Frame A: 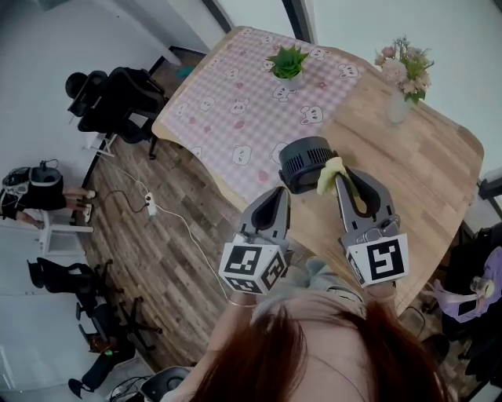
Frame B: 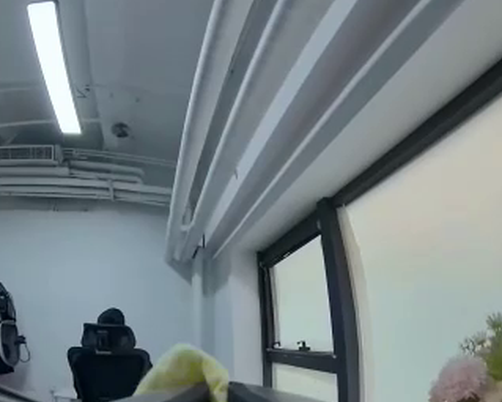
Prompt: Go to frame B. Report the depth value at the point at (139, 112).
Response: From the lens, the point at (139, 112) is about 255 centimeters away.

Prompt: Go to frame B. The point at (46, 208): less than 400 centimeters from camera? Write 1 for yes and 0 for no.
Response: 1

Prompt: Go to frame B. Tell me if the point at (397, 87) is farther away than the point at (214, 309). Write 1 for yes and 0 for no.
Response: 0

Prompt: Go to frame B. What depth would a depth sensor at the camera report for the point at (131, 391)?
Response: Looking through the camera, the point at (131, 391) is about 103 centimeters away.

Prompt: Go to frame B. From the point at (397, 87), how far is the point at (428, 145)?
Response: The distance from the point at (397, 87) to the point at (428, 145) is 32 centimeters.

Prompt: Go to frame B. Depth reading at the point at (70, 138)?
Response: Along the camera's viewing axis, the point at (70, 138) is 266 centimeters out.

